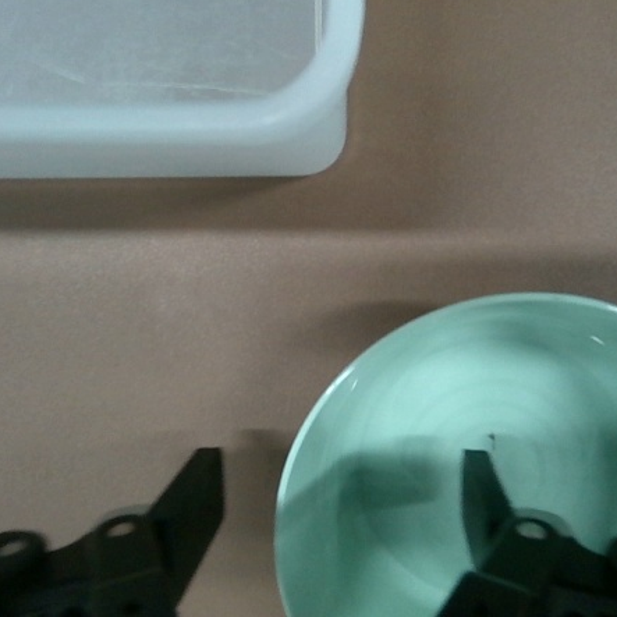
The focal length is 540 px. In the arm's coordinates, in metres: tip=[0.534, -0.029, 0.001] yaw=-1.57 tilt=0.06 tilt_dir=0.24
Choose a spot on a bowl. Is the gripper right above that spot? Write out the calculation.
Bowl: pixel (580, 410)
Spot straight below the gripper: (341, 492)
Error right in the image ~ 0.075 m
Error up in the image ~ 0.022 m
Image right, in the arm's axes = (cos(yaw), sin(yaw)) = (cos(-1.57), sin(-1.57)) = (0.001, -1.000)
Image up, in the arm's axes = (-sin(yaw), cos(yaw)) = (1.000, 0.001)
Move = error right * image right + error up * image up = 0.075 * (0.001, -1.000) + 0.022 * (1.000, 0.001) = (0.022, -0.075) m
Target = tip + move = (0.534, -0.029) + (0.022, -0.075) = (0.556, -0.104) m
Distance to move = sqrt(0.022**2 + (-0.075)**2) = 0.078 m
Lined up (within 0.02 m)? 0.078 >= 0.02, so no
